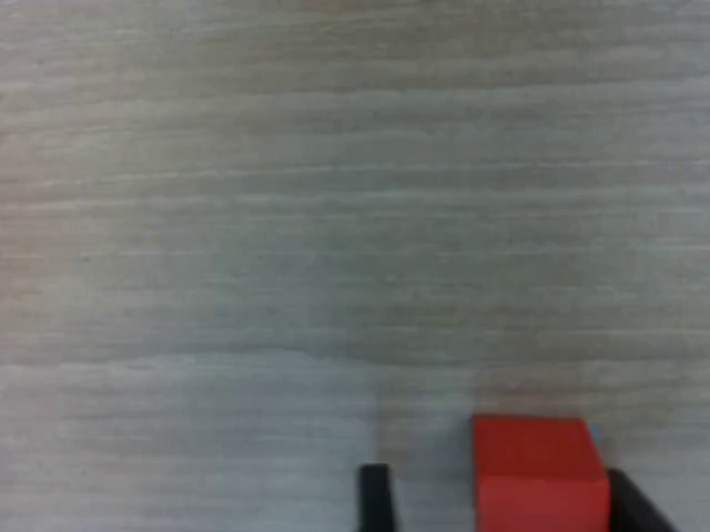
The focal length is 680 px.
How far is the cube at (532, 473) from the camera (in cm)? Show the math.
Physical span ≈ 2.5 cm
Edge pixels: (475, 473), (605, 473)
Apparent span = 605 - 475 = 130 px
Distance from the camera = focal length × physical span / apparent span = 680 × 2.5 / 130 = 13.1 cm
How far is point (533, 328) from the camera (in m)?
0.152
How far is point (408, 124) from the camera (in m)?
0.143
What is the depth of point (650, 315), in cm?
14.7
